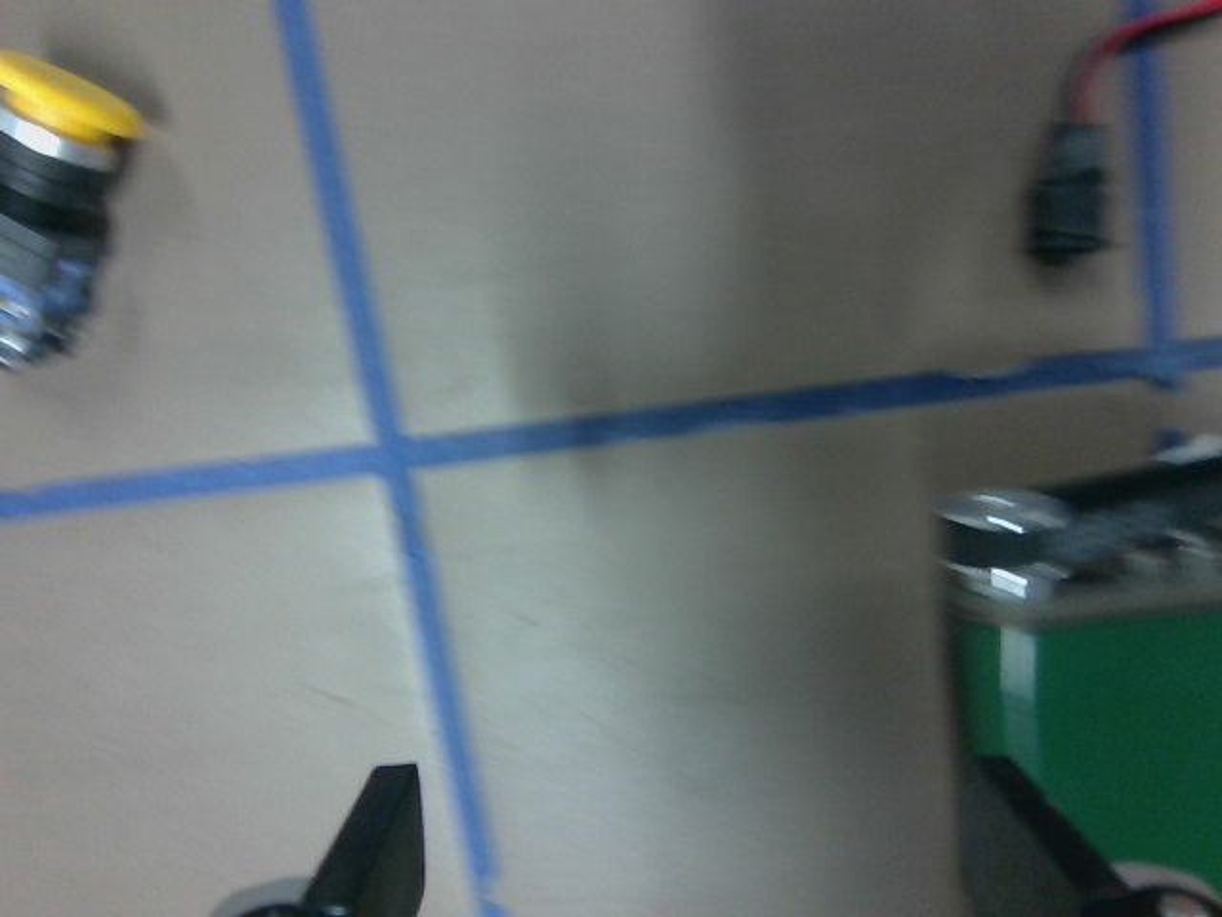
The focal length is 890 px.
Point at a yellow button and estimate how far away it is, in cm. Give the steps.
Pixel: (52, 96)
Endpoints: (54, 130), (79, 76)
Span in the image = sqrt((79 - 54)**2 + (130 - 76)**2) = 60 px
Real span ~ 1.7 cm
Distance from the camera = focal length * real span / span in the image = 890 * 1.7 / 60 = 25.2 cm
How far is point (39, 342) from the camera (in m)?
0.277
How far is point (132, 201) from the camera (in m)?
0.264
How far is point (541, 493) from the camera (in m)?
0.289
